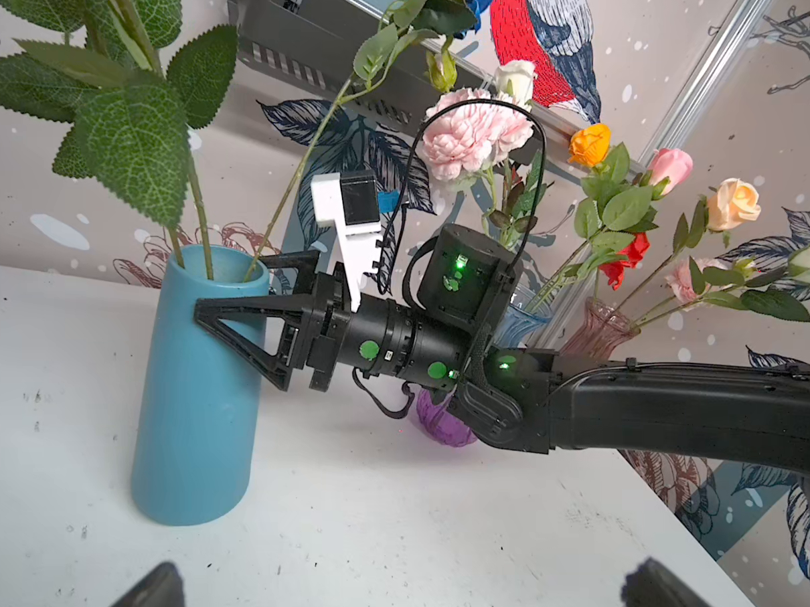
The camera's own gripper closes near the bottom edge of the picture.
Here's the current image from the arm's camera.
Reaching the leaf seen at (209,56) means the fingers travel 10.9 cm to the left, 10.0 cm up and 23.8 cm forward.
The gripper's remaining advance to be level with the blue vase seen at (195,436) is 21.7 cm.
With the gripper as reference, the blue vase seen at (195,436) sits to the left.
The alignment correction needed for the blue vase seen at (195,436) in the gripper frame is 15.8 cm to the left and 14.1 cm down.
